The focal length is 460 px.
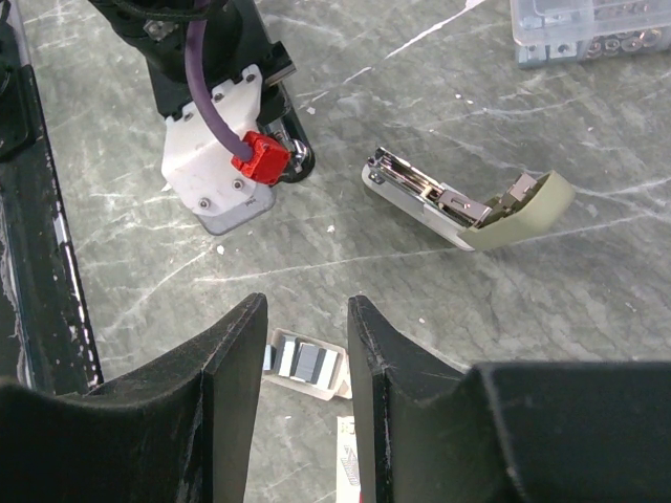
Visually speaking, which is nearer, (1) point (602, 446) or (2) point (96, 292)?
(1) point (602, 446)

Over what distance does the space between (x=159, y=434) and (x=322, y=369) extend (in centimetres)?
26.9

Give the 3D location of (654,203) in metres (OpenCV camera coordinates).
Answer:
(0.209, -0.031, 0.301)

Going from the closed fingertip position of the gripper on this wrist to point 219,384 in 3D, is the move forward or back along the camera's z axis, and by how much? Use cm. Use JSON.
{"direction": "back", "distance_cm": 6.4}

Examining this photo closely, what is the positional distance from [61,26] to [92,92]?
0.412 ft

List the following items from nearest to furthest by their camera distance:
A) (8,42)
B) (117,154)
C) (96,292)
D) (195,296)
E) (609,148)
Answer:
(609,148) → (195,296) → (96,292) → (117,154) → (8,42)

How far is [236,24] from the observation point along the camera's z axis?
0.243 meters

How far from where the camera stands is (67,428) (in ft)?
0.134

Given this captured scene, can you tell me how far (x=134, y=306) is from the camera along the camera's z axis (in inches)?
14.99

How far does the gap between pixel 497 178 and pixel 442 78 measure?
0.325 feet

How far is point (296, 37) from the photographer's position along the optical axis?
16.61 inches

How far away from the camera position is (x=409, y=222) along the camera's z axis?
0.341 m

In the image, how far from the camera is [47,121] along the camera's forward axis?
47.9 cm

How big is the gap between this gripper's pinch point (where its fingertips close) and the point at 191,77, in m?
0.113

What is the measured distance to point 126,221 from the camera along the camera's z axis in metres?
0.410

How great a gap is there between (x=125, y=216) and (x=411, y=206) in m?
0.261

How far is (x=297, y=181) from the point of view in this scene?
0.374 meters

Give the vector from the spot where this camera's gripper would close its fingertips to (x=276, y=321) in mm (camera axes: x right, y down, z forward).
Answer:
(-36, 35, 196)

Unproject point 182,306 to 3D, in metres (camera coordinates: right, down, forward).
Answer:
(-0.125, 0.045, 0.369)

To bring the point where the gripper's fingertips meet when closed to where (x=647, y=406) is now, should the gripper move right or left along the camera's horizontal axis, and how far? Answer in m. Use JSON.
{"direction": "right", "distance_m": 0.032}

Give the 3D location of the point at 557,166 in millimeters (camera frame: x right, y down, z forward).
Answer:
(157, -61, 325)

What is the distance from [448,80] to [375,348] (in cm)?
32.4

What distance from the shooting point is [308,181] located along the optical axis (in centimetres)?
37.3

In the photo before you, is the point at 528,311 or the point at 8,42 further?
the point at 8,42

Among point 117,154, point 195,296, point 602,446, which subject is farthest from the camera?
point 117,154

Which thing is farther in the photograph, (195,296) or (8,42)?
(8,42)

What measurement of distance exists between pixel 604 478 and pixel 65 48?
0.630 metres
